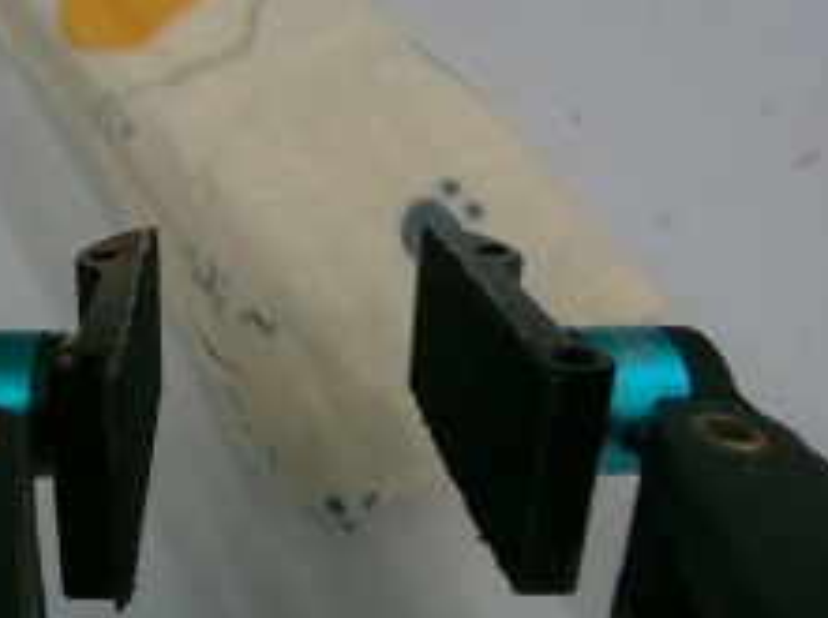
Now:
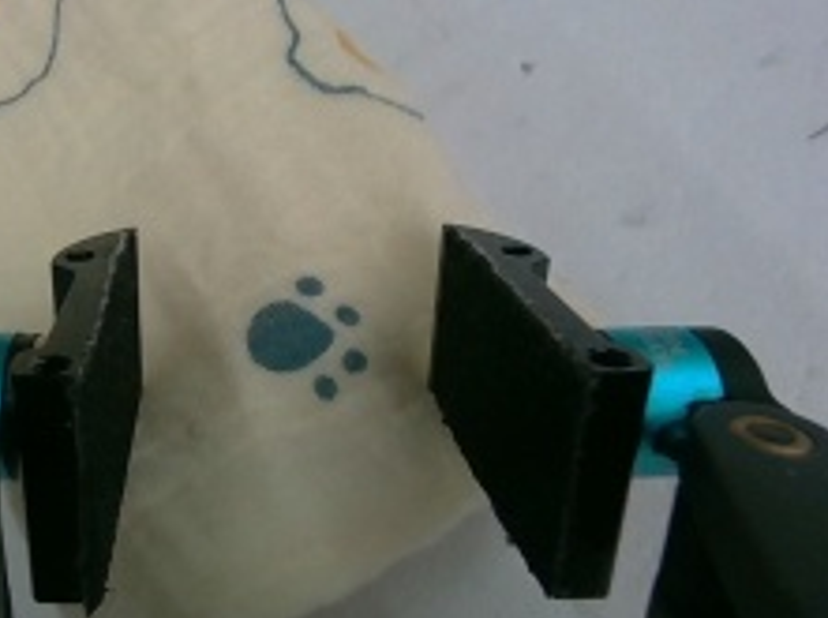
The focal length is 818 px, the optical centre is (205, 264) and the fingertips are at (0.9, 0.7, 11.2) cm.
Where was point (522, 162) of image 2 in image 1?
[573, 184]
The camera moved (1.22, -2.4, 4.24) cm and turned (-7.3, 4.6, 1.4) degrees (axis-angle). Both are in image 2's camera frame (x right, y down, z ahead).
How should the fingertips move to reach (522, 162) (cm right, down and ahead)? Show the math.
Same point in image 1: (573, 184)
Lens distortion: small
Corrected for the turn = (573, 184) rotated by (7.3, -4.6, -1.4) degrees = (500, 73)
Shift in y = 73 - 162 = -89 px
Pixels from centre = 73 - 264 = -191 px
Depth = (focal length · move down - pixels from centre · move ahead) / shift = (818 · (-2.4) - (-191) · 4.24) / (-89) = (-1963.2 - (-809.84)) / (-89) = -1153.36 / (-89) = 13.0 cm
Right of the camera = (x - centre x) · depth / focal length = (522 - 205) · 13.0 / 818 = 5.0 cm
Down from the camera = (y - centre y) · depth / focal length = (162 - 264) · 13.0 / 818 = -1.6 cm
Offset = (right, down, depth) - fingertips = (5.0, -1.6, 13.0) - (0.9, 0.7, 11.2) = (4.1, -2.3, 1.8) cm
Between the fingers? no
